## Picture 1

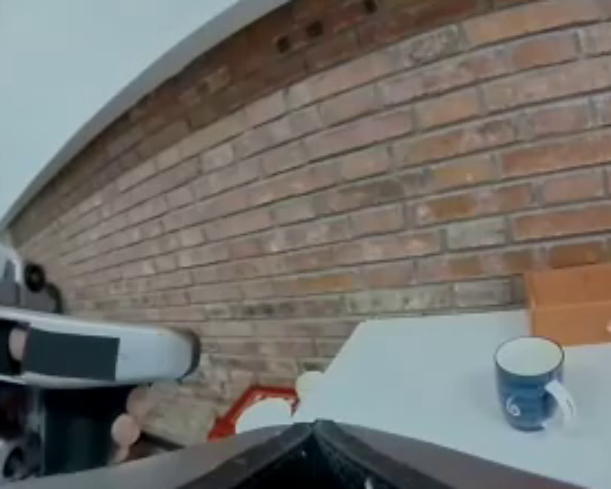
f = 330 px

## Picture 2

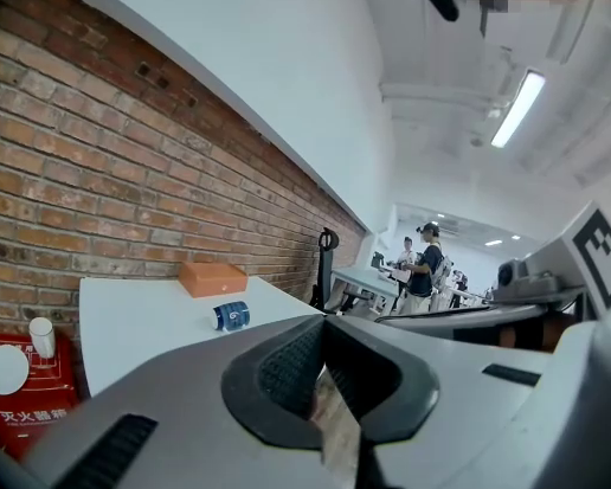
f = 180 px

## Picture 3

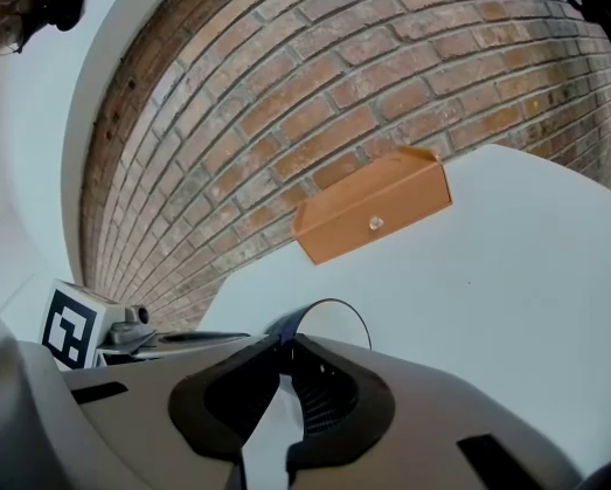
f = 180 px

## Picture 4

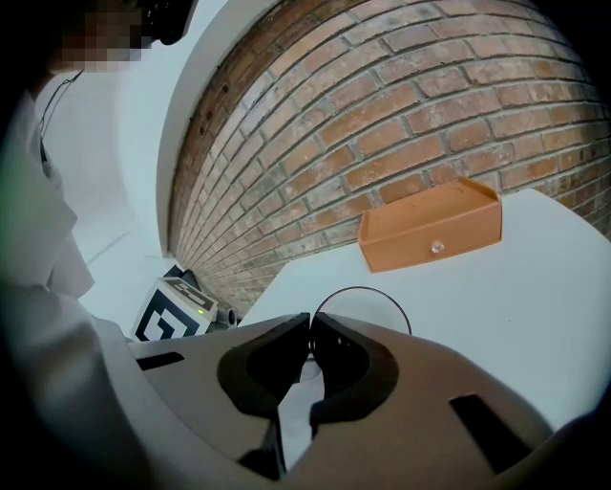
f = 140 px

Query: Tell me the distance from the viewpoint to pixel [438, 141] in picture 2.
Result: 2141 millimetres
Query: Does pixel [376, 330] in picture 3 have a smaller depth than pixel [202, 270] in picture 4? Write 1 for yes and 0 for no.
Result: 1
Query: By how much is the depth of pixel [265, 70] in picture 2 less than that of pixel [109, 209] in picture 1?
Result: 665 millimetres
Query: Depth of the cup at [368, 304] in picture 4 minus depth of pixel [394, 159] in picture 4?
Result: -40 millimetres
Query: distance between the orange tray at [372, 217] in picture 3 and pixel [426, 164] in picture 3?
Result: 107 millimetres
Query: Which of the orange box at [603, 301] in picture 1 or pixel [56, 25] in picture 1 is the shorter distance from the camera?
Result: the orange box at [603, 301] in picture 1
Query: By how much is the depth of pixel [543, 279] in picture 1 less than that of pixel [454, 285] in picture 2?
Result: 3781 millimetres
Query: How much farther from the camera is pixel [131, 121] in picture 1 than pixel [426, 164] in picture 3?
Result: 732 millimetres
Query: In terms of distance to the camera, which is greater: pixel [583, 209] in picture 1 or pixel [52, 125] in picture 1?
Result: pixel [52, 125] in picture 1
